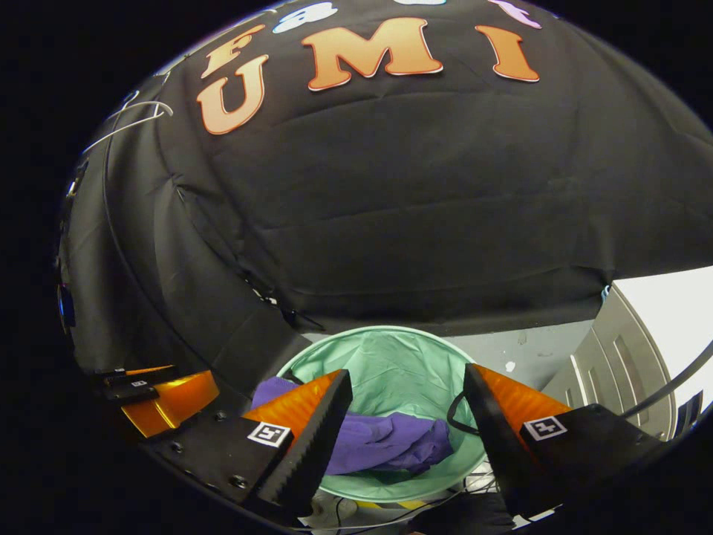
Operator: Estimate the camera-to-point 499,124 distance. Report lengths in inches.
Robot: Roughly 17.6 inches.
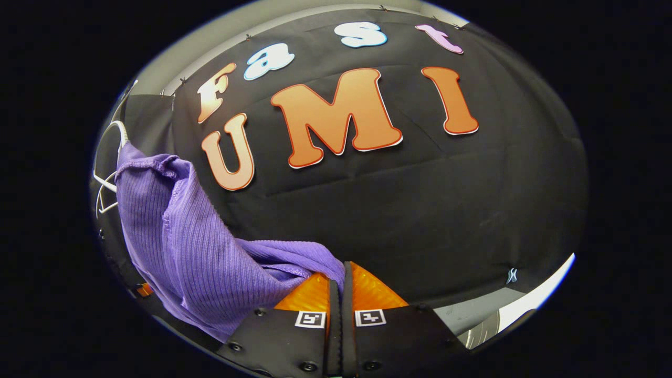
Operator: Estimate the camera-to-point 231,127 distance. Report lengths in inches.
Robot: Roughly 20.0 inches.
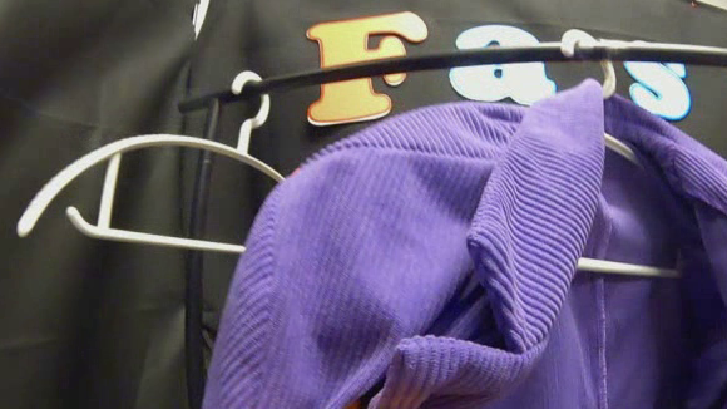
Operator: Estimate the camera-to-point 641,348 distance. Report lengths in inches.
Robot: Roughly 7.7 inches.
